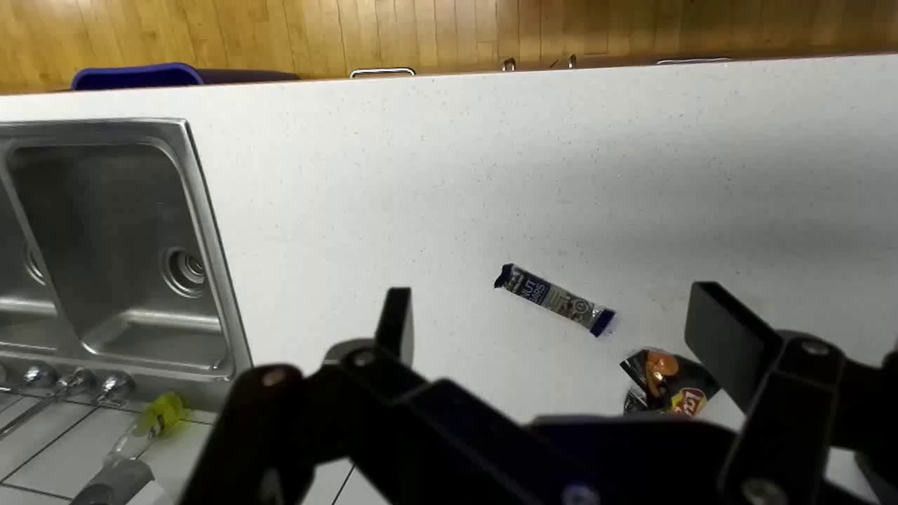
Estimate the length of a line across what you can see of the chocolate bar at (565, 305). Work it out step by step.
Physical size ≈ 16.6 cm
Edges: (499, 274), (608, 325)
Size in the image = √((608 − 499)² + (325 − 274)²) = 120 px
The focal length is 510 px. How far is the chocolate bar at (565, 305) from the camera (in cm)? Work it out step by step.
Distance = focal length × physical size ÷ size in the image = 510 × 16.6 ÷ 120 = 70.5 cm
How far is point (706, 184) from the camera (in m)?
0.611
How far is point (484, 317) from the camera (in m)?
0.760
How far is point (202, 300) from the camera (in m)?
1.060
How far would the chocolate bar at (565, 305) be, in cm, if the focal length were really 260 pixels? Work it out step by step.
Distance = focal length × physical size ÷ size in the image = 260 × 16.6 ÷ 120 = 36.0 cm
